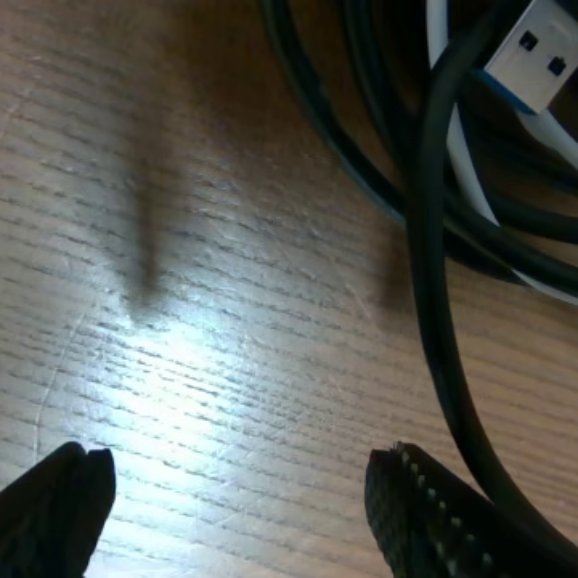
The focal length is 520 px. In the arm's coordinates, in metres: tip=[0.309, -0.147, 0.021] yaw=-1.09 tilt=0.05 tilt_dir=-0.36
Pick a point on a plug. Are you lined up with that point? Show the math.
Plug: pixel (543, 50)
Spot straight below the gripper: (232, 377)
Error right in the image ≈ 0.043 m
Error up in the image ≈ 0.071 m
Image right, in the arm's axes = (cos(yaw), sin(yaw)) = (cos(-1.09), sin(-1.09)) = (0.462, -0.887)
Image up, in the arm's axes = (-sin(yaw), cos(yaw)) = (0.887, 0.462)
Move = error right × image right + error up × image up = 0.043 × (0.462, -0.887) + 0.071 × (0.887, 0.462) = (0.083, -0.005) m
New position = tip + move = (0.309, -0.147) + (0.083, -0.005) = (0.392, -0.152) m
Length of the move = √(0.083² + (-0.005)²) = 0.083 m
Lined up (within 0.02 m)? 0.083 ≥ 0.02, so no
